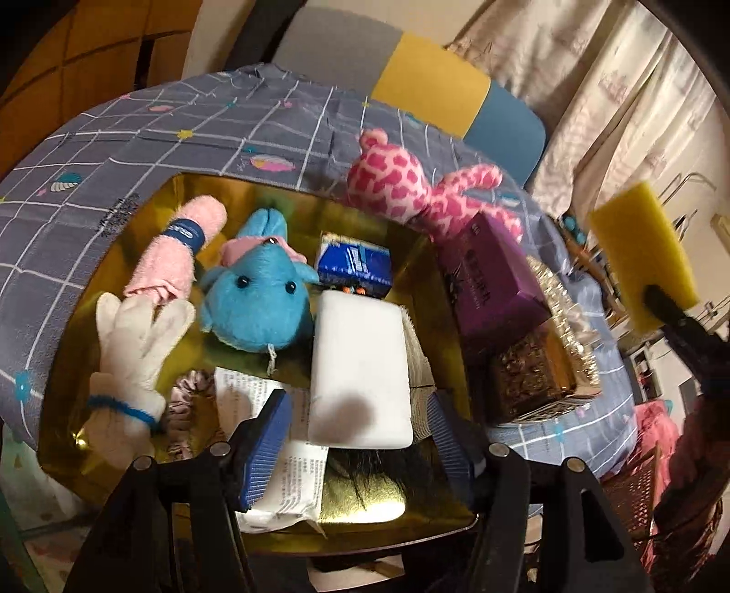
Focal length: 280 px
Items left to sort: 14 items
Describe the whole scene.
A shiny gold tray full of assorted items, including a stuffed animal, a glove, crumpled paper and a white block, sits on a patterned grey cloth. More items rest beside the tray, with a cushion and curtains in the background. Dark gripper jaws reach in from the bottom edge.

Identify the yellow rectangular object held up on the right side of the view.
It looks like a yellow sponge.

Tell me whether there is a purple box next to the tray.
Yes, a purple box is next to the tray on its right side.

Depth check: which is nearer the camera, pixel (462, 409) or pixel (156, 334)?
pixel (156, 334)

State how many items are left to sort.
There are 14 items left to sort.

